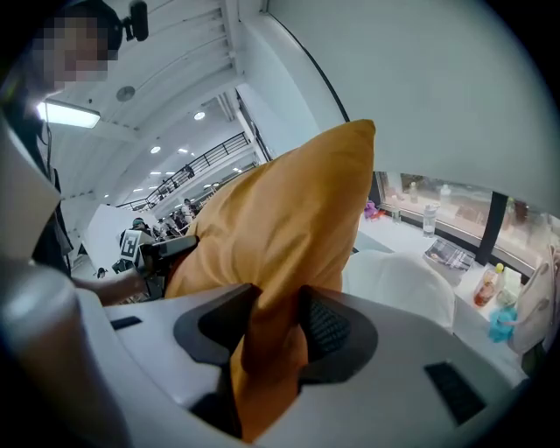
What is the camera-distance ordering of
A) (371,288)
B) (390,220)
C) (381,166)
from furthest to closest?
(390,220) → (381,166) → (371,288)

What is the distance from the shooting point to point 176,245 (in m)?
0.206

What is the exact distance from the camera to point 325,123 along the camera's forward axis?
0.809 meters

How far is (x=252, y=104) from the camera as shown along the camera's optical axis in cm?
203.1

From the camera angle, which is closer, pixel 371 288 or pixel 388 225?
pixel 371 288

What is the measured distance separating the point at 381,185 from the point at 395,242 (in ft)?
1.829

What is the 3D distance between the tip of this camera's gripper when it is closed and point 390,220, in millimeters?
1194

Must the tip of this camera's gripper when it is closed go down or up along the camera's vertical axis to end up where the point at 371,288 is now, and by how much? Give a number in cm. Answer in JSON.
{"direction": "down", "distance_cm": 33.9}

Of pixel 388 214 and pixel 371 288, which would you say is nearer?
pixel 371 288

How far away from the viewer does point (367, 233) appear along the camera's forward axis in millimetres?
910

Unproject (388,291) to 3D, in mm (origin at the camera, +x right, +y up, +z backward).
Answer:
(579, -377, -528)

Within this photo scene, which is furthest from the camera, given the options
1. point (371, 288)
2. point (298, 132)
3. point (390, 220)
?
point (298, 132)

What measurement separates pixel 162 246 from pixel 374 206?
1.341 m

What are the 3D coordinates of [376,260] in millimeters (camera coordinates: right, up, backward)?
(570, -232, -646)

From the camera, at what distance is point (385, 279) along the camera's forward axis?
56.5cm

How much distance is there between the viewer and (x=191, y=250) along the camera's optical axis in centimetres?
21.8

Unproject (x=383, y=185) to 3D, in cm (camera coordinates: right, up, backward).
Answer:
(94.8, 31.1, -98.5)

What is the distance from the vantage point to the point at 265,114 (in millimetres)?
1709

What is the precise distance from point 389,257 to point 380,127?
76.9 cm

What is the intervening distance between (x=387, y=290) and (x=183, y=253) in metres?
0.877

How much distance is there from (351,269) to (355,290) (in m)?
0.130

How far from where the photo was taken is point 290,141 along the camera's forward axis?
1.475 m

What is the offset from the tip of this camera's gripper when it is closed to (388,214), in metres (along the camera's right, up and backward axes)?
(0.930, 0.100, -0.807)

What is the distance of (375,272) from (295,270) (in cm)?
80.8

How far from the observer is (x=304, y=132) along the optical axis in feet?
3.463
